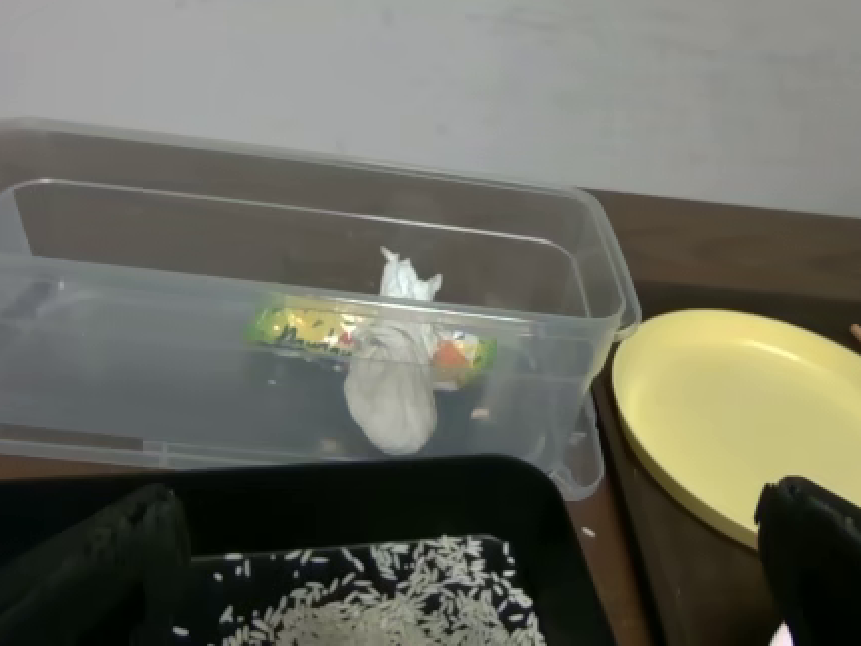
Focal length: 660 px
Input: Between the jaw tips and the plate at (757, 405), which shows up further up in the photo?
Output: In the photo, the plate at (757, 405) appears further up.
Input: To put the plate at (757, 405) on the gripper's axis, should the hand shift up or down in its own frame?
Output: It's down.
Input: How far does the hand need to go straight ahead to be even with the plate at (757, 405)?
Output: Roughly 23.7 cm ahead of the tips.
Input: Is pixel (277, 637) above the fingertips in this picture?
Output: No.
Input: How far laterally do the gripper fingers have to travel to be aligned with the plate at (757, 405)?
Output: Estimate: 16.7 cm right.
